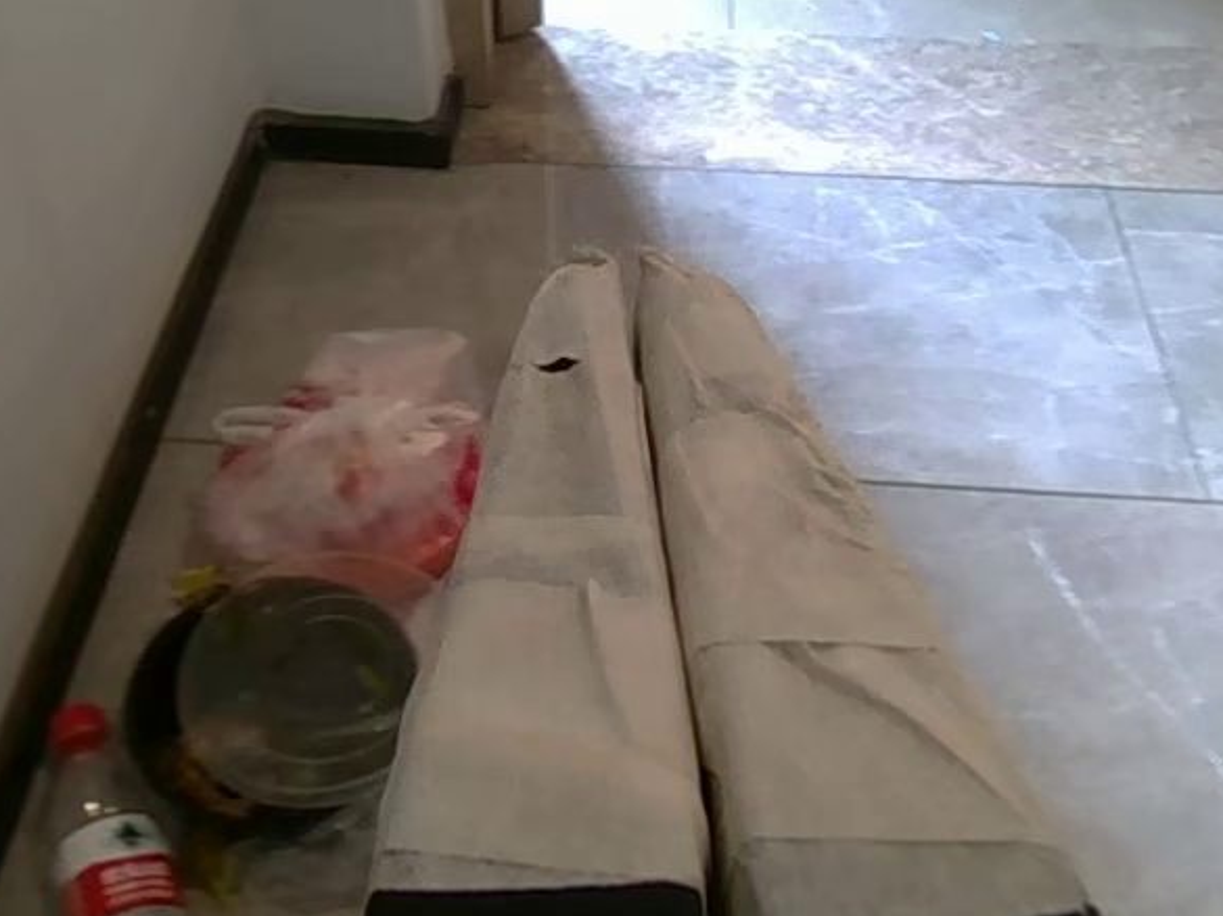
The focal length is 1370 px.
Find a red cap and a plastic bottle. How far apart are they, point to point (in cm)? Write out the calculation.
Red cap: at (82, 720), depth ≈ 81.3 cm
Plastic bottle: at (111, 852), depth ≈ 73.6 cm
Offset across the image ≈ 6.5 cm
Depth offset = 81.3 - 73.6 = 7.7 cm
Straight-line distance = sqrt(offset across the image^2 + depth offset^2) = sqrt(6.5^2 + 7.7^2) = 10.1 cm
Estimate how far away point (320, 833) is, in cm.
80.4
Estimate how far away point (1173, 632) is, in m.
0.889
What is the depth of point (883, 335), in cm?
110.0
